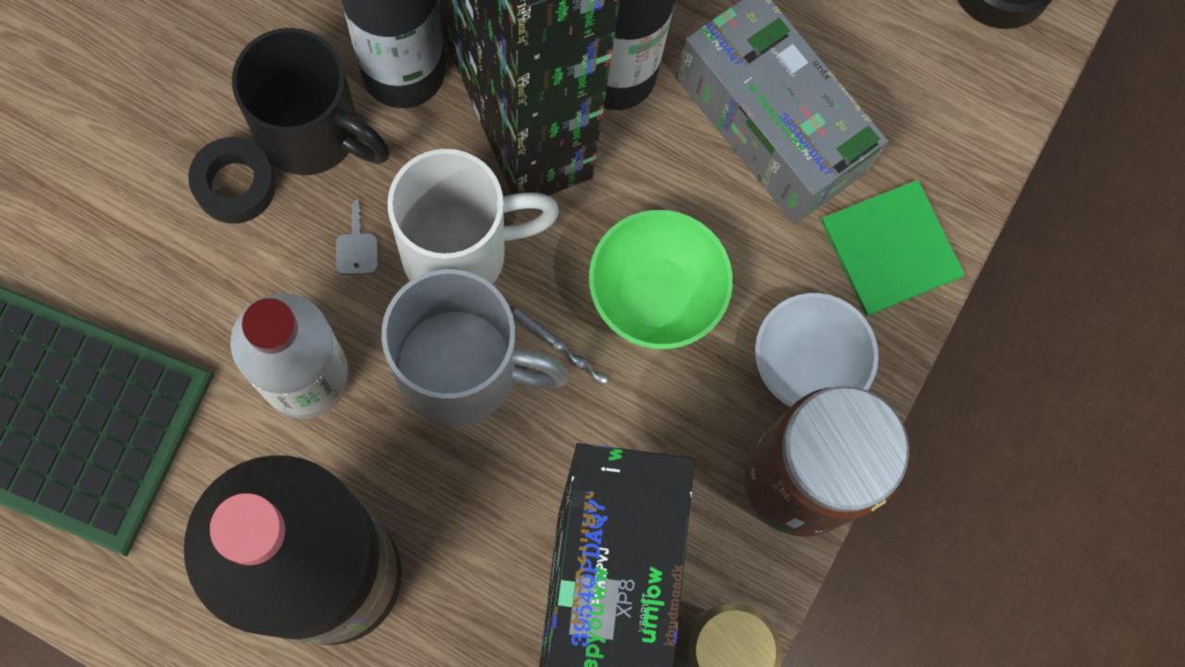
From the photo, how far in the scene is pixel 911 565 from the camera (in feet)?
5.271

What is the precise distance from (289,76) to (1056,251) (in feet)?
3.470

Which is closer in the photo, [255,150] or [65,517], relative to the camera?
[65,517]

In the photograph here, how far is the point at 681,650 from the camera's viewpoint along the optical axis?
0.824 meters

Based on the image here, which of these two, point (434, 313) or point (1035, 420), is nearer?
point (434, 313)

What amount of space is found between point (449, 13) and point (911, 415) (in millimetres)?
907

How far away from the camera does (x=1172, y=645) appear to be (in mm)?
1601

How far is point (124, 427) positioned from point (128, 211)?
0.506ft

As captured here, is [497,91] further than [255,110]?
No

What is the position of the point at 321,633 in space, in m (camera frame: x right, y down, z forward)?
(-0.144, 0.160, 0.754)

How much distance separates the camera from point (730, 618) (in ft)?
2.609

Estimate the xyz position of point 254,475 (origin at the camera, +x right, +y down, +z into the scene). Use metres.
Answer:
(-0.162, 0.068, 0.678)

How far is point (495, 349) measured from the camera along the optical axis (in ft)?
3.141

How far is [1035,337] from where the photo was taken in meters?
1.678

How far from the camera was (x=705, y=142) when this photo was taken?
1.005 metres

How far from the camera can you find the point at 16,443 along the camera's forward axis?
91.3cm

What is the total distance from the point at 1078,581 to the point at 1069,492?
101mm

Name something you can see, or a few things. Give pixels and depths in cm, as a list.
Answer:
- jar (827, 461): 81.2 cm
- mug (457, 215): 97.8 cm
